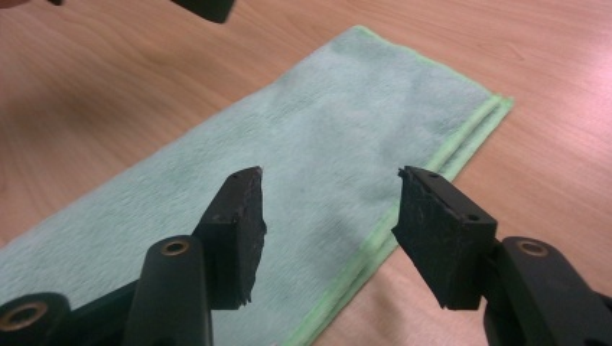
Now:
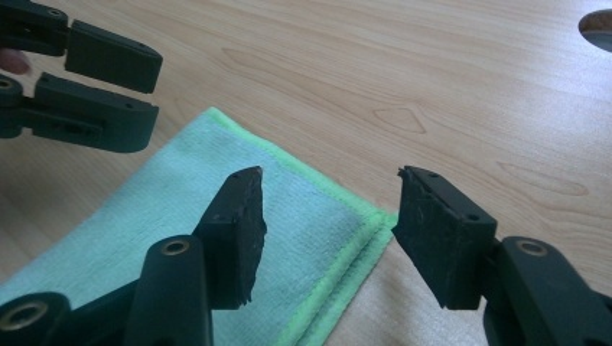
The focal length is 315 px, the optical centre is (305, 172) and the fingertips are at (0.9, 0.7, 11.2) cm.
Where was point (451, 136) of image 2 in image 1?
[545, 63]
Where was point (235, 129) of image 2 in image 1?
[379, 39]
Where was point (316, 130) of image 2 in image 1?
[434, 53]
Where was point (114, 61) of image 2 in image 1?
out of view
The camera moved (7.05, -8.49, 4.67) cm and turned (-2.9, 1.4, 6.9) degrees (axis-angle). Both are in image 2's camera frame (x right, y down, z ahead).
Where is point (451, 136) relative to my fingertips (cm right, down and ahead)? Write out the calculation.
In image 1: (545, 63)
Lens distortion: small
Corrected for the turn = (545, 63) rotated by (2.9, -1.4, -6.9) degrees = (522, 19)
Disparity in y = 19 - 136 = -117 px
Pixels from centre = 19 - 172 = -153 px
Depth = (focal length * move down - pixels from centre * move ahead) / disparity = (315 * (-8.49) - (-153) * 4.67) / (-117) = (-2674.35 - (-714.51)) / (-117) = -1959.84 / (-117) = 16.8 cm
Right of the camera = (x - centre x) * depth / focal length = (451 - 305) * 16.8 / 315 = 7.8 cm
Down from the camera = (y - centre y) * depth / focal length = (136 - 172) * 16.8 / 315 = -1.9 cm
Offset = (right, down, depth) - fingertips = (7.8, -1.9, 16.8) - (0.9, 0.7, 11.2) = (6.9, -2.6, 5.6) cm
Would the fingertips close on that exact spot? no
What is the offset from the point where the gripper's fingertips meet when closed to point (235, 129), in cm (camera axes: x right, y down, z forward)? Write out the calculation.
In image 1: (379, 39)
Lens distortion: small
Corrected for the turn = (379, 39) rotated by (2.9, -1.4, -6.9) degrees = (355, 13)
Disparity in x = 355 - 235 = 120 px
Pixels from centre = 355 - 305 = 50 px
Depth = (focal length * move right - pixels from centre * move ahead) / disparity = (315 * 7.05 - 50 * 4.67) / 120 = (2220.75 - 233.5) / 120 = 1987.25 / 120 = 16.6 cm
Right of the camera = (x - centre x) * depth / focal length = (235 - 305) * 16.6 / 315 = -3.7 cm
Down from the camera = (y - centre y) * depth / focal length = (129 - 172) * 16.6 / 315 = -2.3 cm
Offset = (right, down, depth) - fingertips = (-3.7, -2.3, 16.6) - (0.9, 0.7, 11.2) = (-4.6, -3.0, 5.4) cm
Would the fingertips close on that exact spot? no
